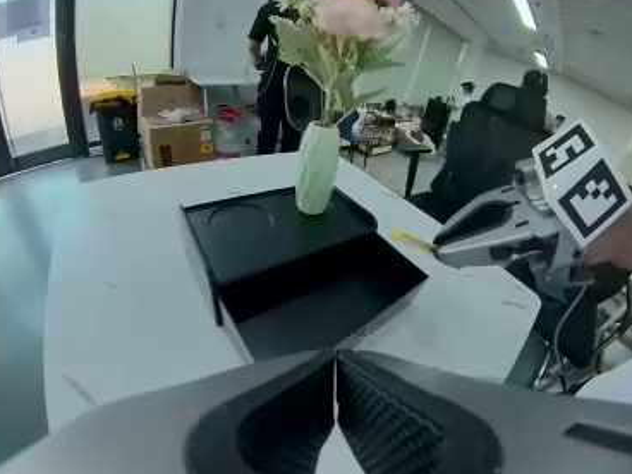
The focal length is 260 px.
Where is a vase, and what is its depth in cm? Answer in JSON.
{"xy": [320, 151], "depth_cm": 32.4}
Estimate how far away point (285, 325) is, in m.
0.291
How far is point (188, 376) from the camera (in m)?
0.220
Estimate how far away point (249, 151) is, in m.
2.134
